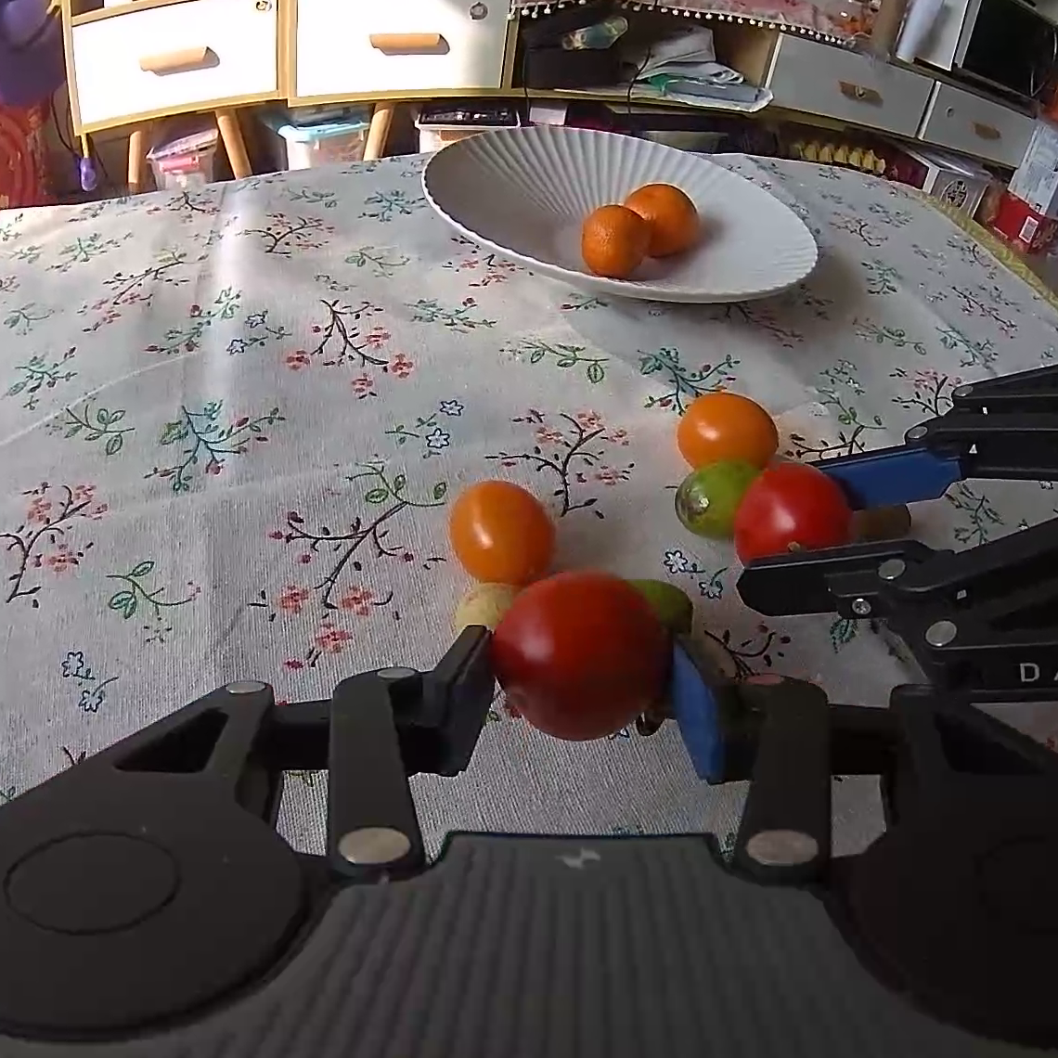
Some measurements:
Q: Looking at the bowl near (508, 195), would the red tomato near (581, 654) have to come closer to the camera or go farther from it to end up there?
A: farther
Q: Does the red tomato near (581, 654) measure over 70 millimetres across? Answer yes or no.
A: no
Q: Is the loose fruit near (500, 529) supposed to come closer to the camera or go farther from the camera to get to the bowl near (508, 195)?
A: farther
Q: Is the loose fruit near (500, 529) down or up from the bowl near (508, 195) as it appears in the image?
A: down
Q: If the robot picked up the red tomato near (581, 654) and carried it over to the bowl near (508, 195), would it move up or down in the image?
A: up
